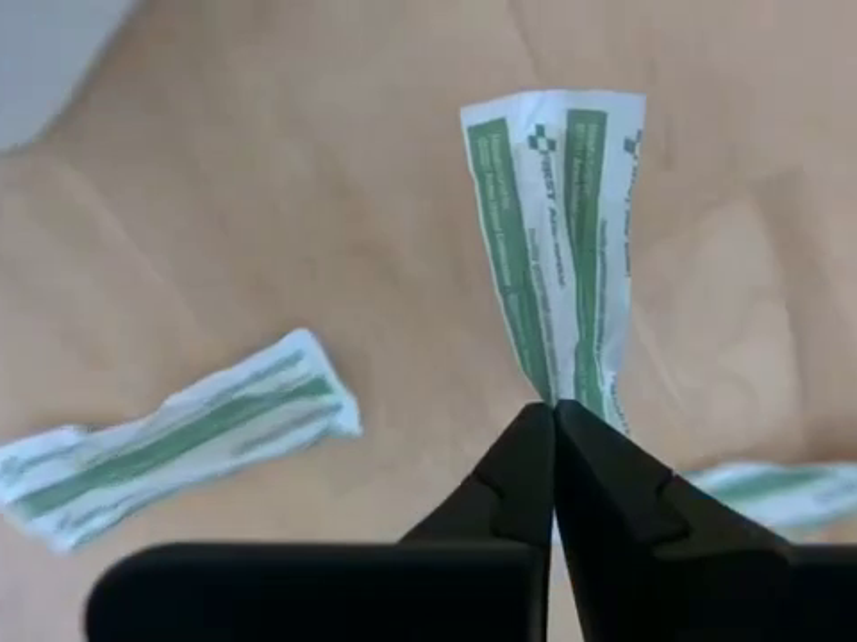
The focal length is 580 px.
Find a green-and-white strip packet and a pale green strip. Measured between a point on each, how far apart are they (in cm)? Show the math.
Green-and-white strip packet: pixel (70, 478), depth ≈ 13.8 cm
Pale green strip: pixel (491, 159), depth ≈ 11.8 cm
Offset across the image ≈ 12.4 cm
Depth offset = 13.8 - 11.8 = 2.0 cm
Total distance = √(offset across the image² + depth offset²) = √(12.4² + 2.0²) = 12.6 cm
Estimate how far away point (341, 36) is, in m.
0.113
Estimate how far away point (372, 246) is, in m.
0.128
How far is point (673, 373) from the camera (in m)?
0.155
